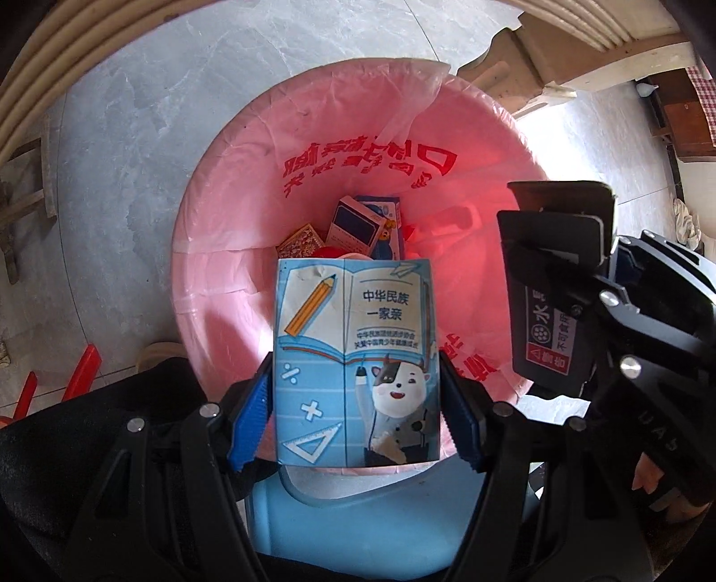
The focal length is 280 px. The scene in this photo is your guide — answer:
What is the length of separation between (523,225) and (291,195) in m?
0.204

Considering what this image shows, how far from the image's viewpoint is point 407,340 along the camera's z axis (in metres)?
0.099

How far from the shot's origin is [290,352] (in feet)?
0.315

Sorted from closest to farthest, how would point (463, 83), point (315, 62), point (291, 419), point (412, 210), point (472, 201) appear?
1. point (291, 419)
2. point (463, 83)
3. point (472, 201)
4. point (412, 210)
5. point (315, 62)

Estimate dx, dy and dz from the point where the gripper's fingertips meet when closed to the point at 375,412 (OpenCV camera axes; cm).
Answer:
(0.6, 0.9, -4.0)

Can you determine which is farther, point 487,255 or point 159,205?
point 159,205

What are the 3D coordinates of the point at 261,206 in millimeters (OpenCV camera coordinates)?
(-72, -61, 189)

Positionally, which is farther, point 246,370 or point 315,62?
point 315,62

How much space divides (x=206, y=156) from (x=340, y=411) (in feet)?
0.404

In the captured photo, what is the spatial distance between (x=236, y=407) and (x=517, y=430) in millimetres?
87

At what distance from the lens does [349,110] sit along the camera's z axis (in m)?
0.146

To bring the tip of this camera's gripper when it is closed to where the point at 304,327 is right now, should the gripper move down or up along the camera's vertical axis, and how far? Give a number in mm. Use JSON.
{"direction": "up", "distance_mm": 20}

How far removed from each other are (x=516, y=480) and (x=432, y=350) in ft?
0.192

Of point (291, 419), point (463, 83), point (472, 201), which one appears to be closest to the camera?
point (291, 419)

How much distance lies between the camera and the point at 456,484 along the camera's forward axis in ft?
0.747

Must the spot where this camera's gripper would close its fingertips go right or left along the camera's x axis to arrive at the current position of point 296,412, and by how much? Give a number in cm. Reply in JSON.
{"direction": "left", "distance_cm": 2.2}

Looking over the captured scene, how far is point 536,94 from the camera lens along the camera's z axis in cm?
14.1

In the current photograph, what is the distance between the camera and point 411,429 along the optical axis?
0.089m

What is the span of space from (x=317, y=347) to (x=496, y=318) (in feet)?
0.595

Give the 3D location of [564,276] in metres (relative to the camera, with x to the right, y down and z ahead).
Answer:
(0.077, -0.004, 0.082)

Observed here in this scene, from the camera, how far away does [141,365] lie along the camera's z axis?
306 millimetres

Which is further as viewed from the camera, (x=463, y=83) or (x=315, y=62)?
(x=315, y=62)

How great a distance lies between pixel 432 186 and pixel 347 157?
86 millimetres

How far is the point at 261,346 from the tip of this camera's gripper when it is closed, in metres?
0.092

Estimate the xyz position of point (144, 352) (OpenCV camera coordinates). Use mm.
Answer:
(-328, 99, 320)

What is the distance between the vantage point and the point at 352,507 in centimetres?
21.7

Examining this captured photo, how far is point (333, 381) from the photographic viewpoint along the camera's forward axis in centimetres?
9.3
